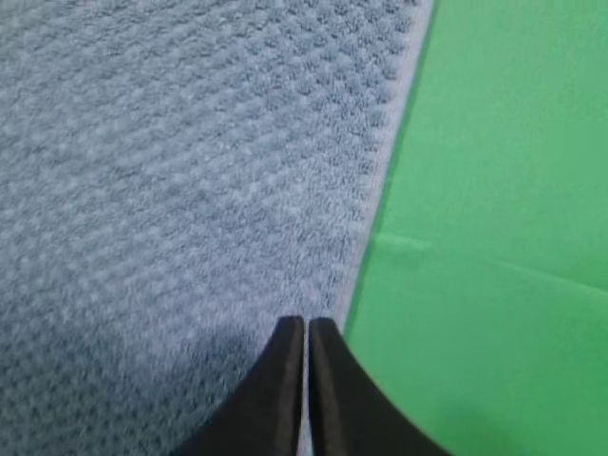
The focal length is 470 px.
**Tell me the distance from the viewpoint to the point at [511, 142].**
roughly 182 millimeters

**Tell me the distance from the viewpoint to the point at [182, 350].**
roughly 193 millimeters

**Tell me the distance from the viewpoint to the point at [432, 257].**
roughly 187 millimeters

**Tell me the distance from the viewpoint to the point at [552, 333].**
roughly 188 millimeters

**Tell me the distance from the viewpoint to the point at [371, 52].**
roughly 180 millimeters

**Tell me the distance from the viewpoint to the point at [277, 244].**
roughly 188 millimeters

**How far back from the lens is the point at [441, 387]?**
roughly 191 millimeters

